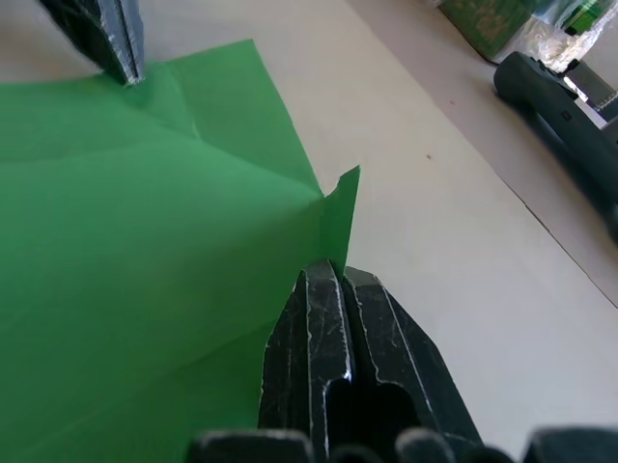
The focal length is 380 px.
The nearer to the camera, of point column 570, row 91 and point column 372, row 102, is point column 372, row 102.
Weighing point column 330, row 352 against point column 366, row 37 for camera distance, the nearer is point column 330, row 352.
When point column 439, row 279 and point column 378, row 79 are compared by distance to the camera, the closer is point column 439, row 279.
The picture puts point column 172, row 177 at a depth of 126 mm.
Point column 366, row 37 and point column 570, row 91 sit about 158 mm from each other.
